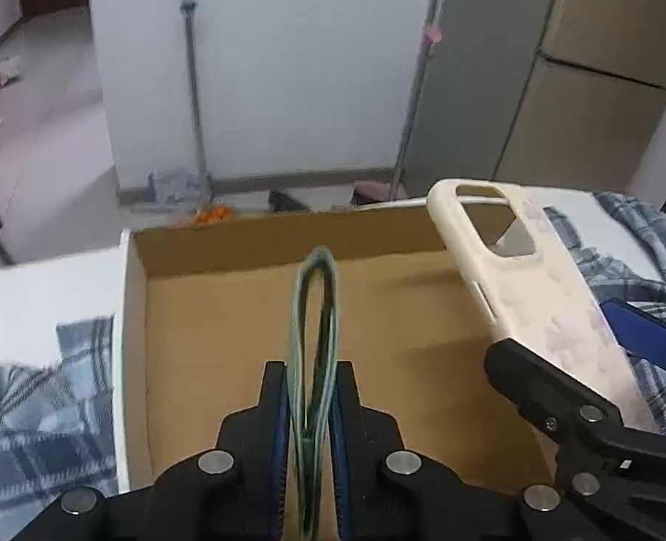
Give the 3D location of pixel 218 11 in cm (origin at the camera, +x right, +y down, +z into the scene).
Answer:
(-28.1, -65.1, 96.7)

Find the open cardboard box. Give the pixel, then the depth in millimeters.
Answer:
(191, 343), 214 millimeters

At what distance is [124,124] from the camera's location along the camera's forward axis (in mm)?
1135

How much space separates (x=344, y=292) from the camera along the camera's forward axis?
0.25 meters

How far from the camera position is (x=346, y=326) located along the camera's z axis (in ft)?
0.77

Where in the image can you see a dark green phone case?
[317, 322]

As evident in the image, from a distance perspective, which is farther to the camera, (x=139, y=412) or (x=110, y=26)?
(x=110, y=26)

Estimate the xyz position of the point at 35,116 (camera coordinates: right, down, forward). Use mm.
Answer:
(-1381, -716, 1672)

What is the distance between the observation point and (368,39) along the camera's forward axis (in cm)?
114.0

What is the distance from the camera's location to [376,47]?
1.17 metres

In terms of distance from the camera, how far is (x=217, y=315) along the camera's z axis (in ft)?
0.74

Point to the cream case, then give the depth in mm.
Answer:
(520, 278), 164 mm

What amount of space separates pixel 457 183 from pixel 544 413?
0.10 metres

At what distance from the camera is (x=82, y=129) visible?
5.342 feet

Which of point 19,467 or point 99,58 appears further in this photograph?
point 99,58

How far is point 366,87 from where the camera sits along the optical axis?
1.26m

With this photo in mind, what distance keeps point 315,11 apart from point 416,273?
1035 mm

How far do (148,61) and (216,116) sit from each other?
258 mm

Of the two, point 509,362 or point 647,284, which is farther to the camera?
point 647,284

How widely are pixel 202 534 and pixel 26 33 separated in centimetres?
371.7
